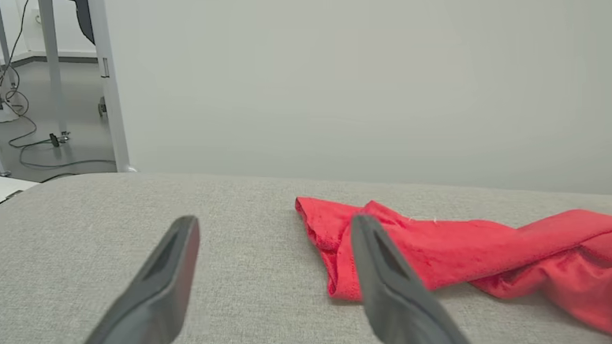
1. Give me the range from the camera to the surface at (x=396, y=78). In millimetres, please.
666
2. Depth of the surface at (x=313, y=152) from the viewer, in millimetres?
727
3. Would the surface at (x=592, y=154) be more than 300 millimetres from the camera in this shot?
yes
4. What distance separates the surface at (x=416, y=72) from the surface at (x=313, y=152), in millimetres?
216
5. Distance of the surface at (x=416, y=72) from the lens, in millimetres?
662
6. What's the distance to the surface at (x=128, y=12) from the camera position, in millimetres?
627
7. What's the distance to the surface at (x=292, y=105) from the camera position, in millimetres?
690
